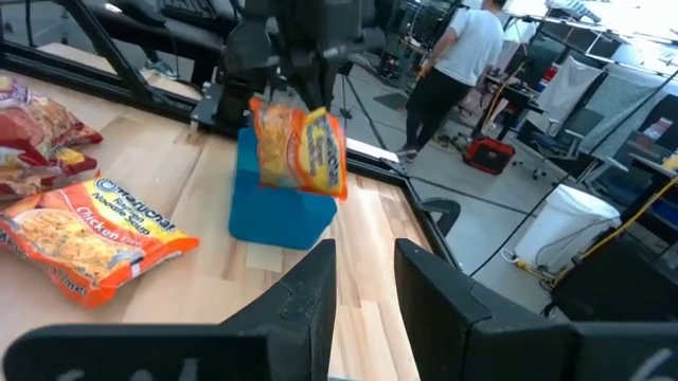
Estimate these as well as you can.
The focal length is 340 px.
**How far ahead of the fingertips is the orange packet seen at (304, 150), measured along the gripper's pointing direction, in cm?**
24.4

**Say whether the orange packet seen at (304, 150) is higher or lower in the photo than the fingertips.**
higher

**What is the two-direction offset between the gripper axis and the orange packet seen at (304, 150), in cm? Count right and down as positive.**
(-4.4, 2.7)

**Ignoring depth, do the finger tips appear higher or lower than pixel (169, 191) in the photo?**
lower

